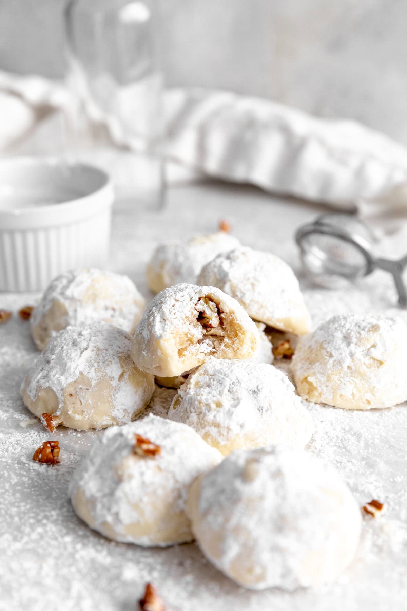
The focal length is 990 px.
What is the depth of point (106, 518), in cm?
24.5
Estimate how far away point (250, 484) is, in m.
0.234
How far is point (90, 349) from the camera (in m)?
0.299
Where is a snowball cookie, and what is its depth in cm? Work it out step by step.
Position in the image: (274, 519)
Edge pixels: (188, 500), (359, 536)
Apparent size = sqrt((359 - 188)^2 + (536 - 500)^2) = 175 px
Actual size ≈ 4.1 cm
Distance from the camera = focal length * actual size / apparent size = 990 * 4.1 / 175 = 23.2 cm
